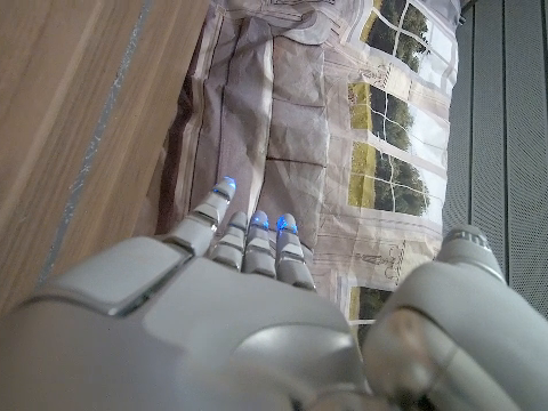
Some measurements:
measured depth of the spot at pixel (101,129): 312mm
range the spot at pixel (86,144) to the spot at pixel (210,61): 469mm
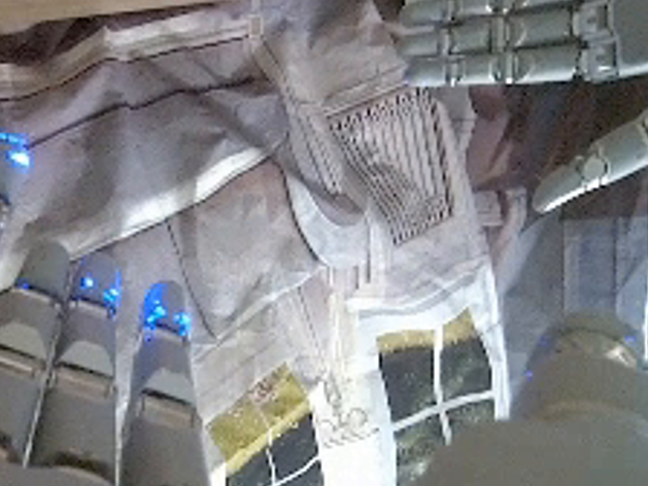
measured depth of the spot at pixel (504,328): 1099mm
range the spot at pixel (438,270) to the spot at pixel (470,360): 138mm
